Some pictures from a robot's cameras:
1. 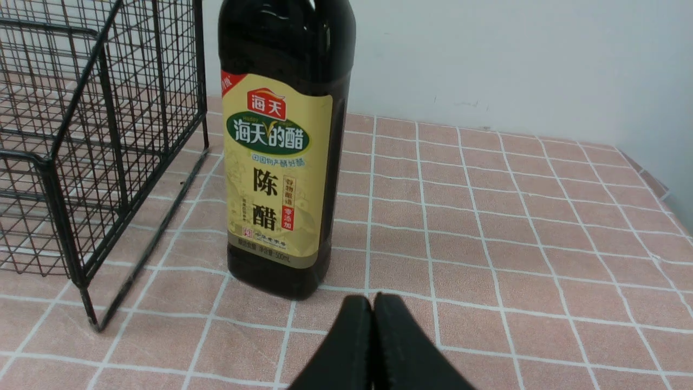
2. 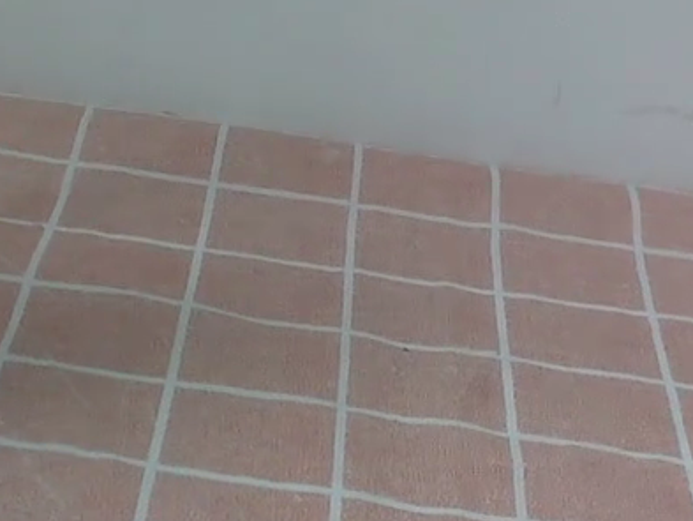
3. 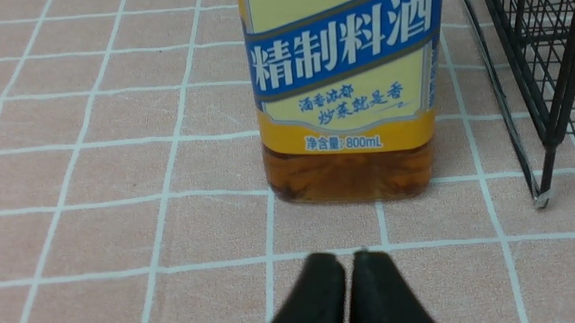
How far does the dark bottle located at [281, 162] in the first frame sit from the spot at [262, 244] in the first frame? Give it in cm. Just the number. 6.9
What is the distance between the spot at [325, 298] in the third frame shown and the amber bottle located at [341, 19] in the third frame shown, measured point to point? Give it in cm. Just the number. 16.1
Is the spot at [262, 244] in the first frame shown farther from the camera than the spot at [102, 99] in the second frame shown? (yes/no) no
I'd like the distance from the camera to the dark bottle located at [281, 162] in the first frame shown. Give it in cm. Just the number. 26.6
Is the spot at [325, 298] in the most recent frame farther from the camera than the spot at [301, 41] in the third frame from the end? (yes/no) no
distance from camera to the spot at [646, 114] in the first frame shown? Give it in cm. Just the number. 58.4
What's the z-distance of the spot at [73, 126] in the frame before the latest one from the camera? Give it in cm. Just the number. 59.4
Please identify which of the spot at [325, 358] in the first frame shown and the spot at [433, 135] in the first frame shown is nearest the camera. spot at [325, 358] in the first frame shown
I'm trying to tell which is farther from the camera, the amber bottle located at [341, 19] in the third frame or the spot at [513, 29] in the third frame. spot at [513, 29] in the third frame
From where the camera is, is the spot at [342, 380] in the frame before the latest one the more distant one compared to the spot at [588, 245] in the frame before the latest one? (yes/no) no
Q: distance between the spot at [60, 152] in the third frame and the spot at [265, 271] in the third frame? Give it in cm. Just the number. 12.6
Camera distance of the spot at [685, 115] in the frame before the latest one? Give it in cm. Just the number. 60.8
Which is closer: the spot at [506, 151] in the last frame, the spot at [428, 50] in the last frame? spot at [428, 50] in the last frame
